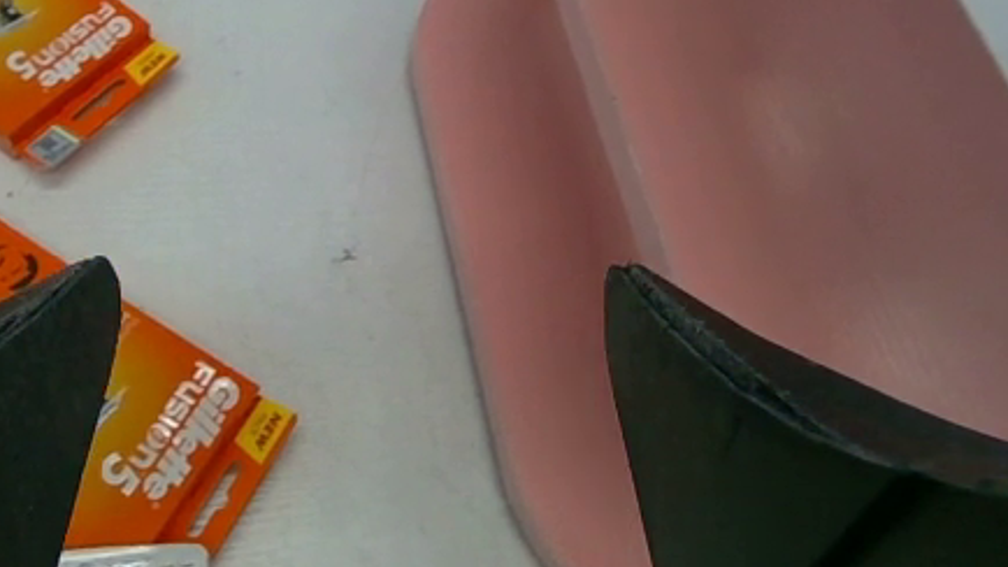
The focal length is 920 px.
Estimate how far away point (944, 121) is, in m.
0.346
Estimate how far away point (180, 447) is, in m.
0.387
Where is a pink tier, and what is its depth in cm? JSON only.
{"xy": [779, 80], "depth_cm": 33.7}
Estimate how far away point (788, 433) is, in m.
0.081
